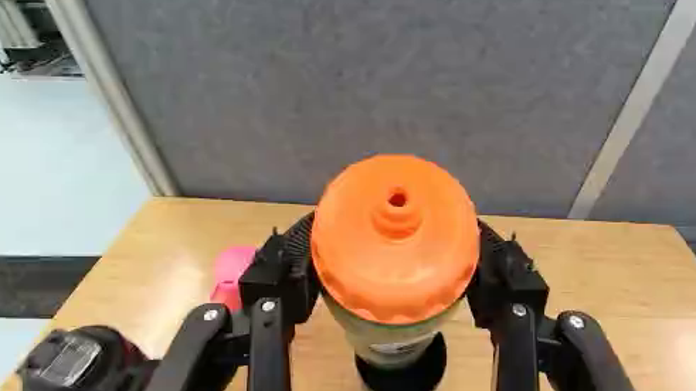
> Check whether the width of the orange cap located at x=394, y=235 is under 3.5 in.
Yes.
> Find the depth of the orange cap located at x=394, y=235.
The range from the camera to the orange cap located at x=394, y=235 is 12.2 cm.
